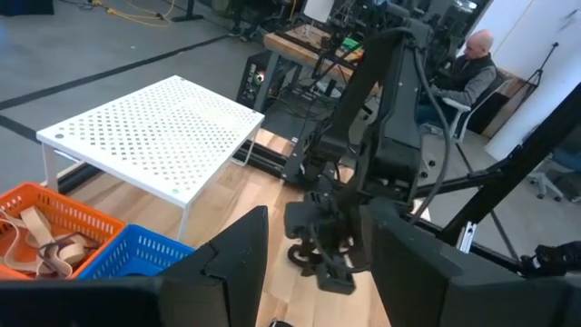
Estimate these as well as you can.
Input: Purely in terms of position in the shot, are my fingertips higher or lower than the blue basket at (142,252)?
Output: Higher.
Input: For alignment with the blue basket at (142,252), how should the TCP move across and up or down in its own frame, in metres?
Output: 0.231 metres left and 0.210 metres down.
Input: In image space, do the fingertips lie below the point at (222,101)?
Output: Yes.
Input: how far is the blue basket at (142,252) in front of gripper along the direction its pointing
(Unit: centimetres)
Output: 26.1 centimetres.
